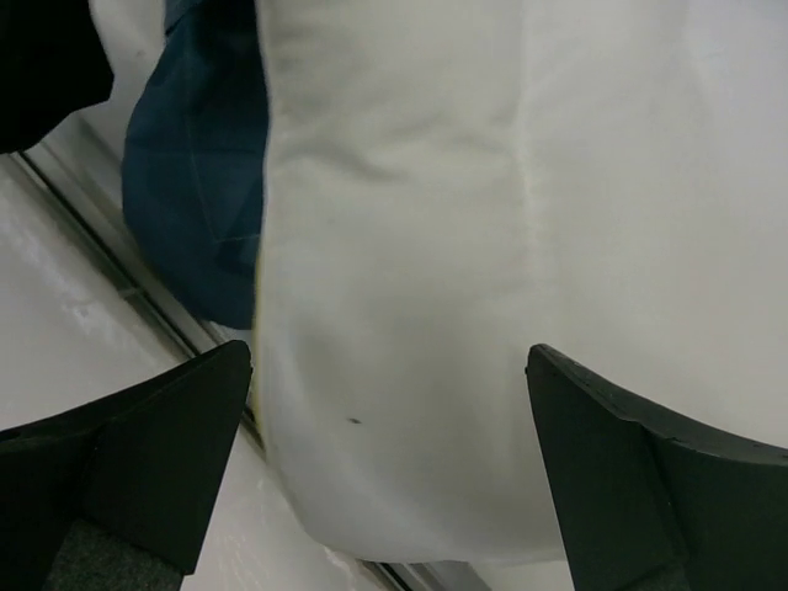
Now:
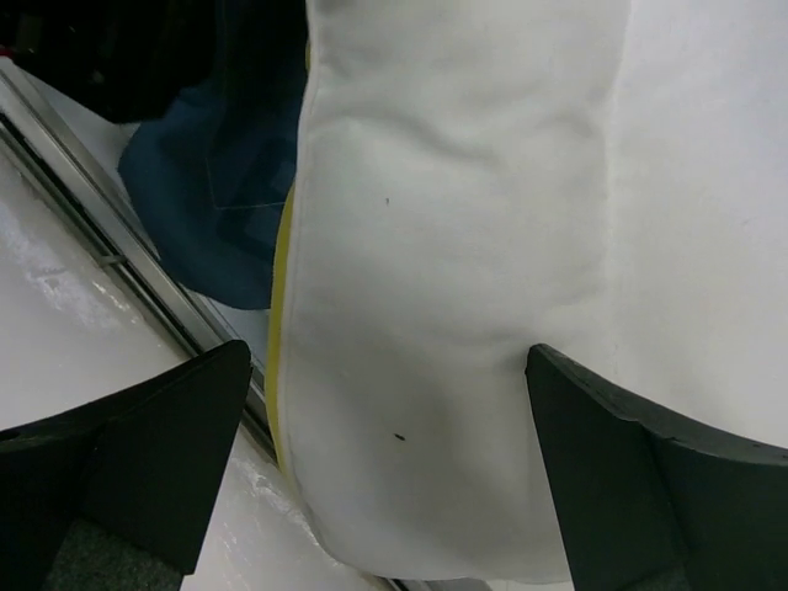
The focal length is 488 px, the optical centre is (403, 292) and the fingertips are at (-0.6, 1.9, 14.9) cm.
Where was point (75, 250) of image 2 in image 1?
[102, 285]
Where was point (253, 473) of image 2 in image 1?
[257, 474]
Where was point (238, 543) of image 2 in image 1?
[247, 542]
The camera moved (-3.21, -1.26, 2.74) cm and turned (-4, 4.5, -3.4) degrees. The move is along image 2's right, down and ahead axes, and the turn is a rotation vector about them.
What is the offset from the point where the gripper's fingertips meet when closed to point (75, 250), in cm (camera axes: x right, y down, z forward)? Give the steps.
In image 1: (102, 285)
Lens distortion: small
With the camera's turn undone = (102, 285) rotated by (4, -4.5, 3.4) degrees = (47, 229)
Disparity in x = 47 − 75 = -28 px
Pixels from centre = 47 − 403 = -356 px
Depth = (focal length × move right − pixels from centre × move ahead) ÷ disparity = (488 × (-3.21) − (-356) × 2.74) ÷ (-28) = (-1566.48 − (-975.44)) ÷ (-28) = -591.04 ÷ (-28) = 21.1 cm
Right of the camera = (x − centre x) × depth ÷ focal length = (75 − 403) × 21.1 ÷ 488 = -14.2 cm
Down from the camera = (y − centre y) × depth ÷ focal length = (250 − 292) × 21.1 ÷ 488 = -1.8 cm
From the fingertips = (right, down, depth) − fingertips = (-14.2, -1.8, 21.1) − (-0.6, 1.9, 14.9) = (-13.6, -3.7, 6.2) cm
Between the fingers? no
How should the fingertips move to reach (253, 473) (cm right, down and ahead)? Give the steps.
In image 1: (257, 474)
Lens distortion: small
With the camera's turn undone = (257, 474) rotated by (4, -4.5, 3.4) degrees = (208, 430)
Disparity in x = 208 − 253 = -45 px
Pixels from centre = 208 − 403 = -195 px
Depth = (focal length × move right − pixels from centre × move ahead) ÷ disparity = (488 × (-3.21) − (-195) × 2.74) ÷ (-45) = (-1566.48 − (-534.3)) ÷ (-45) = -1032.18 ÷ (-45) = 22.9 cm
Right of the camera = (x − centre x) × depth ÷ focal length = (253 − 403) × 22.9 ÷ 488 = -7.0 cm
Down from the camera = (y − centre y) × depth ÷ focal length = (473 − 292) × 22.9 ÷ 488 = 8.5 cm
From the fingertips = (right, down, depth) − fingertips = (-7.0, 8.5, 22.9) − (-0.6, 1.9, 14.9) = (-6.4, 6.6, 8.0) cm
Between the fingers? no
